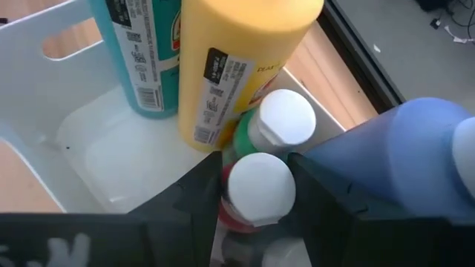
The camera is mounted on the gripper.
A vertical line sweeps across the photo from left to right. Which does it reach last, the tall yellow bottle at (243, 34) or the blue bottle at (404, 154)?

the blue bottle

To give the white cap at (283, 123) more sideways clearance from the tall teal bottle at (137, 22), which way should the white cap at (283, 123) be slid in the image, left or right?

right

If you number the objects in this photo along a horizontal line so that the tall teal bottle at (137, 22) gets a larger number than the white cap at (283, 123), do you start counting from the left or right?

right

Would an on-camera flash light the blue bottle at (404, 154) less strongly than the tall teal bottle at (137, 22)?

no

Flicking between left and right images of a stereo camera here, which would appear to jump more: the tall teal bottle at (137, 22) or the blue bottle at (404, 154)?

the blue bottle

A horizontal scan of the image sees the tall yellow bottle at (243, 34) before the blue bottle at (404, 154). At which edge, left or right, does the scan finish?

right

